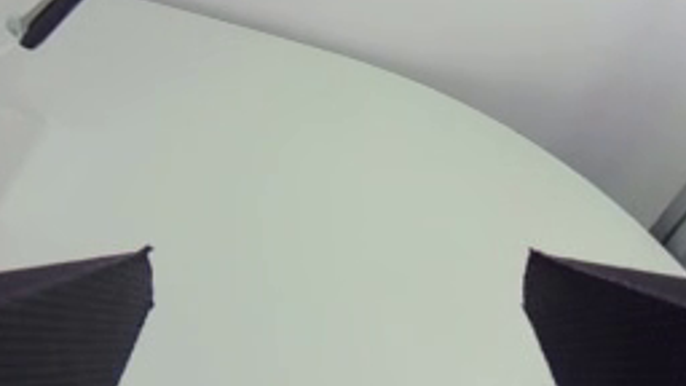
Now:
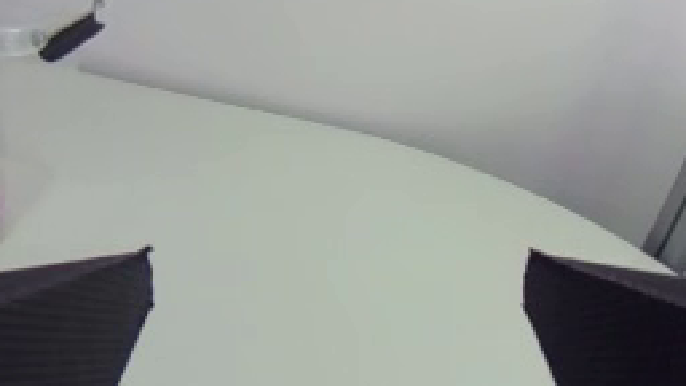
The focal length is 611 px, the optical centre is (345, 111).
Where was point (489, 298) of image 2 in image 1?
[491, 282]
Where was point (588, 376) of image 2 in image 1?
on the gripper
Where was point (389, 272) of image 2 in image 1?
[392, 255]
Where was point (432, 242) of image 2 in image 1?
[440, 218]
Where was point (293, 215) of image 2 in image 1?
[297, 179]
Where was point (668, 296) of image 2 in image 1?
on the gripper
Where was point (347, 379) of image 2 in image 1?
out of view
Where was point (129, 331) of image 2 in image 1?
on the gripper
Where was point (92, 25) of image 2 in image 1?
out of view
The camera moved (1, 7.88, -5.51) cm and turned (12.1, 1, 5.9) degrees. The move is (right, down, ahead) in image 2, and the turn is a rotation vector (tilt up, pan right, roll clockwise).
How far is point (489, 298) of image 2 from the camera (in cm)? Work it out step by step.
Same point in image 1: (491, 282)
Lens distortion: too large to triangulate
Estimated depth ≈ 51.8 cm
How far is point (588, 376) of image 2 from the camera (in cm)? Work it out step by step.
Same point in image 1: it moves with the camera, so can't triangulate
Estimated depth ≈ 8.0 cm
